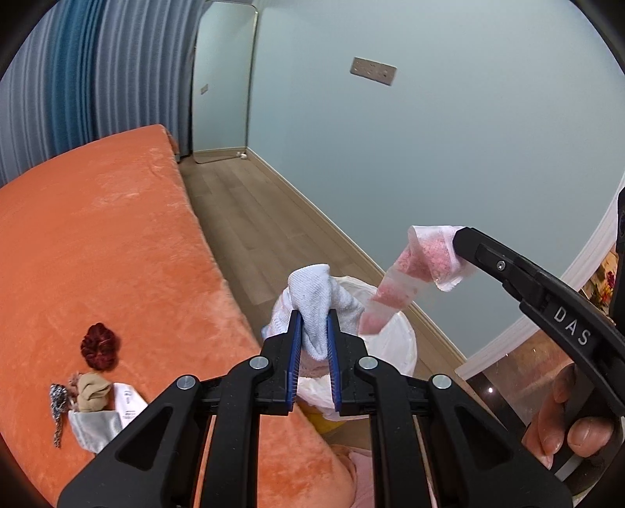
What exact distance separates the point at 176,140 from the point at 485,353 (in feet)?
7.824

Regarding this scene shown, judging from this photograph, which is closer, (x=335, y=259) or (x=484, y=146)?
(x=484, y=146)

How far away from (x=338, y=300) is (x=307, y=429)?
283 mm

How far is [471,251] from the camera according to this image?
11.7cm

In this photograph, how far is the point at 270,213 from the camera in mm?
1422

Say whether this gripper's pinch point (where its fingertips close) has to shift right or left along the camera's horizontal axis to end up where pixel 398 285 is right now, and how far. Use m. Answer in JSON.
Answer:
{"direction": "right", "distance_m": 0.057}

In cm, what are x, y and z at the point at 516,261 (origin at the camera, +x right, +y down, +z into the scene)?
(10.2, 0.4, 8.9)

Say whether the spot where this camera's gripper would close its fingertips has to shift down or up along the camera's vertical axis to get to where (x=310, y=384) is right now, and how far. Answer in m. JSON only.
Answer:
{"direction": "down", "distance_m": 0.146}

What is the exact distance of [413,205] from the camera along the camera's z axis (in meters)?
0.930

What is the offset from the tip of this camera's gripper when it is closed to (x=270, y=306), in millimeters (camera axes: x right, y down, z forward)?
(-177, 180, 841)

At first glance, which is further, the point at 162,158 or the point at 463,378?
the point at 463,378

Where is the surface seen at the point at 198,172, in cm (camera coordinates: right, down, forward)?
(-88.7, -63.1, 162.9)

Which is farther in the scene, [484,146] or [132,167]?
[132,167]

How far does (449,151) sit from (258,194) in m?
1.193

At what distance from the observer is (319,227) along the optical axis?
4.674ft

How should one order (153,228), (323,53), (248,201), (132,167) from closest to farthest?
(153,228), (132,167), (323,53), (248,201)

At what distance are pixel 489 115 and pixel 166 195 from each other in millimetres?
1058

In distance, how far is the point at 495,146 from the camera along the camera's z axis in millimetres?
578

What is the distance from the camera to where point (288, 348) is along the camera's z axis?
89 mm

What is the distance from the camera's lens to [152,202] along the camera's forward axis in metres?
0.546

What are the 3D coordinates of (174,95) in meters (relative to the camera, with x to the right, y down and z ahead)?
(-1.027, -1.169, 1.271)

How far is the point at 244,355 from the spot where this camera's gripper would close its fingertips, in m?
0.270

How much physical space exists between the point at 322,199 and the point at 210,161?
1.089 metres

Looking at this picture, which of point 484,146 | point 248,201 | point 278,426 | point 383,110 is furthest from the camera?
point 248,201

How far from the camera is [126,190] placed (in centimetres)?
56.3

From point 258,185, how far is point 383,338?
1.442m

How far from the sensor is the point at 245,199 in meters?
1.483
